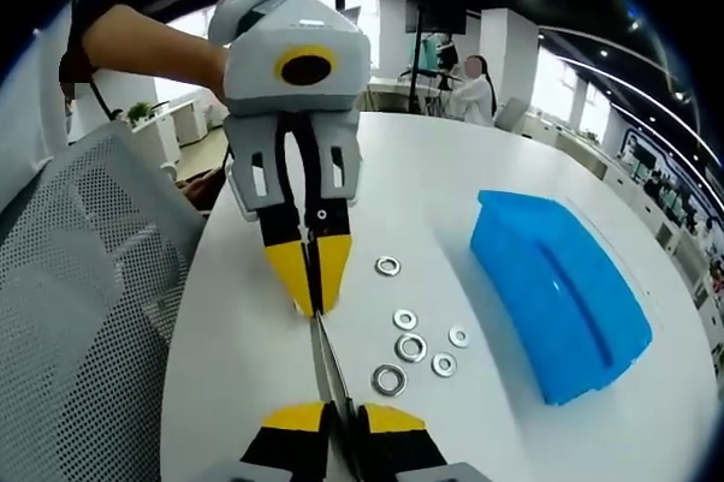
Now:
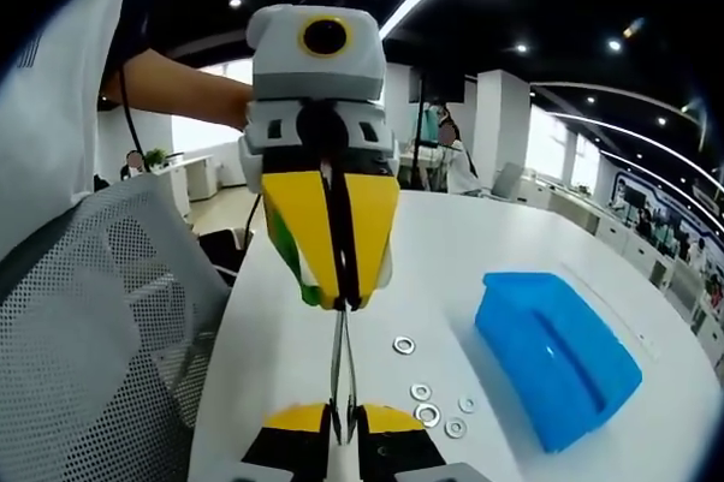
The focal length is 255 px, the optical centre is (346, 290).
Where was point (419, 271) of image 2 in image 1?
[409, 189]
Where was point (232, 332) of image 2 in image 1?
[204, 264]
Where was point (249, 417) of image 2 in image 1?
[217, 354]
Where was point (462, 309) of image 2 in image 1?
[455, 229]
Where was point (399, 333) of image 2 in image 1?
[383, 252]
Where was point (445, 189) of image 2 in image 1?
[444, 115]
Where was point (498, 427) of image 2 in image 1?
[493, 367]
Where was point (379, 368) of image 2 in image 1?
[358, 292]
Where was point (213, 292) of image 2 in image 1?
[187, 226]
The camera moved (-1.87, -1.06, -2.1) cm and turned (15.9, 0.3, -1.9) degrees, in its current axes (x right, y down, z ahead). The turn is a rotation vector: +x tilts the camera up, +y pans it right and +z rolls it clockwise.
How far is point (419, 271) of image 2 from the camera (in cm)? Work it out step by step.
Same point in image 1: (409, 189)
Lens distortion: too large to triangulate
Estimated depth ≈ 31.2 cm
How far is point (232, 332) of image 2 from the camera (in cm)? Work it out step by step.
Same point in image 1: (204, 264)
Lens distortion: too large to triangulate
Estimated depth ≈ 20.9 cm
